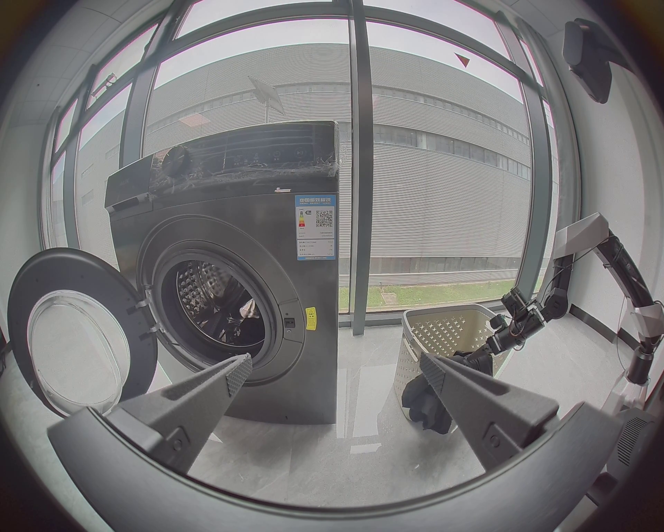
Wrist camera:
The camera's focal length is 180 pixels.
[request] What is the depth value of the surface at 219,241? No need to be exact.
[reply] approx. 30cm
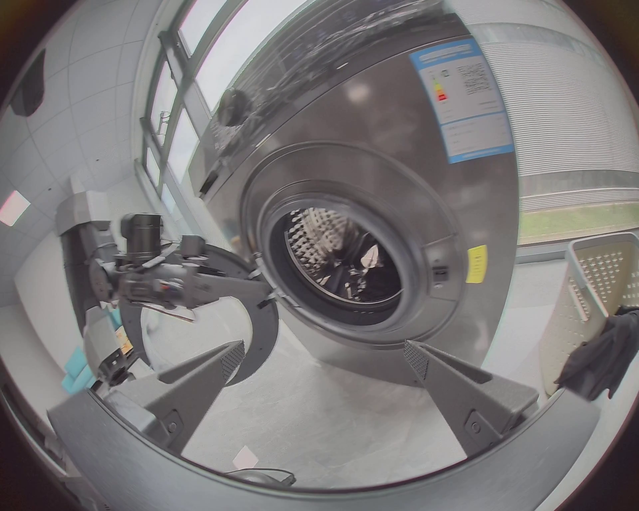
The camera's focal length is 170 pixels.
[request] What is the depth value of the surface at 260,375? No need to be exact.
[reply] approx. 72cm
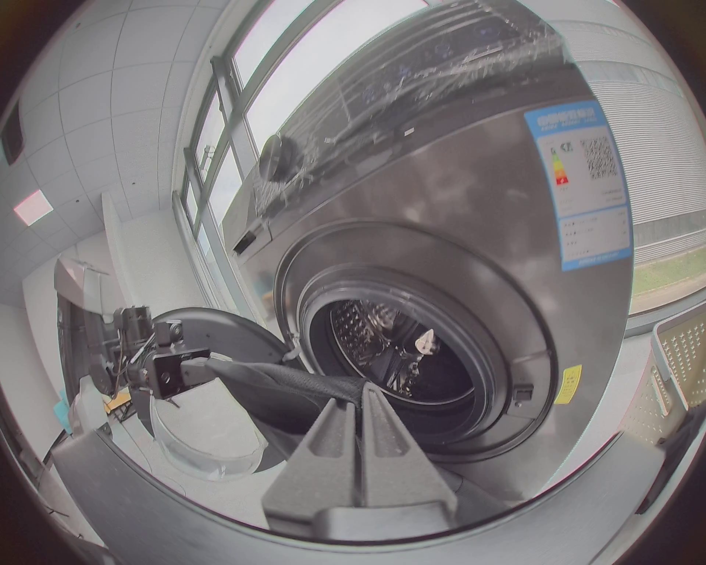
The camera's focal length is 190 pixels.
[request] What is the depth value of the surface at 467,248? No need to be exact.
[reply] approx. 13cm
